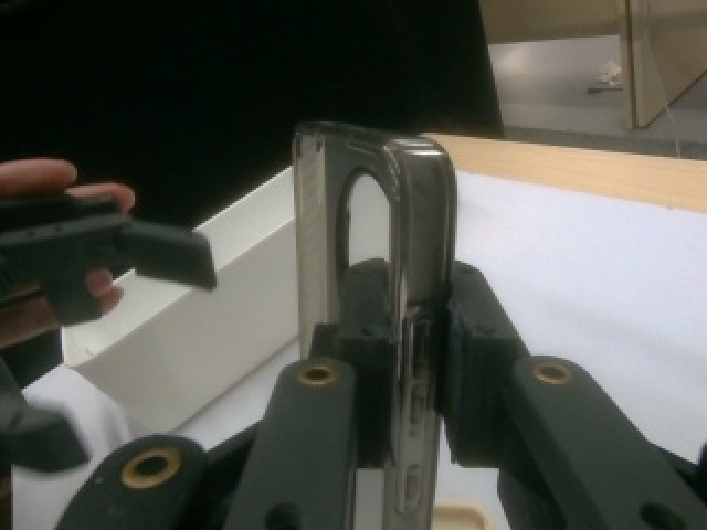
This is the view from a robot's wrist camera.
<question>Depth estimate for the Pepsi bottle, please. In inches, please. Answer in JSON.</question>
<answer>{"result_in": null}</answer>
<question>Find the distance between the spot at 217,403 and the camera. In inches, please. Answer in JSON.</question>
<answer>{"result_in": 14.7}</answer>
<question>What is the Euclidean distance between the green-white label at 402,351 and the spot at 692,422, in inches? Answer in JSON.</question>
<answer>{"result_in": null}</answer>
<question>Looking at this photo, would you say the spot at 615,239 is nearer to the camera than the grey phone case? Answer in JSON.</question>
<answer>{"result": false}</answer>
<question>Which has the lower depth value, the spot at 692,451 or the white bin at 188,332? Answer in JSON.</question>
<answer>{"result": "spot at 692,451"}</answer>
